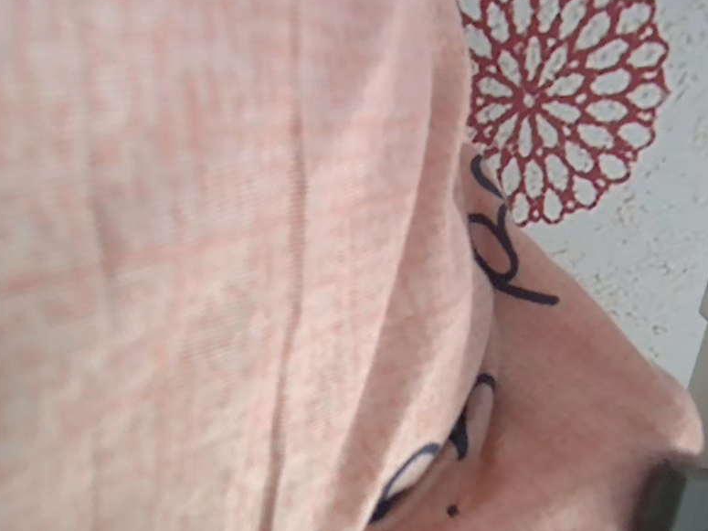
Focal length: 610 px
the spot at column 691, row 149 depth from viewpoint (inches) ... 17.1
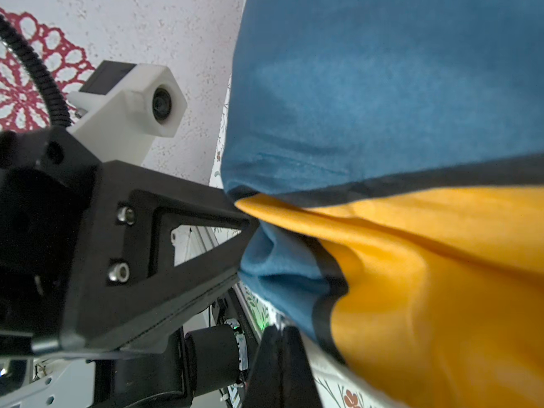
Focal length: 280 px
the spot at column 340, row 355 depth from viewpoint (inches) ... 3.2
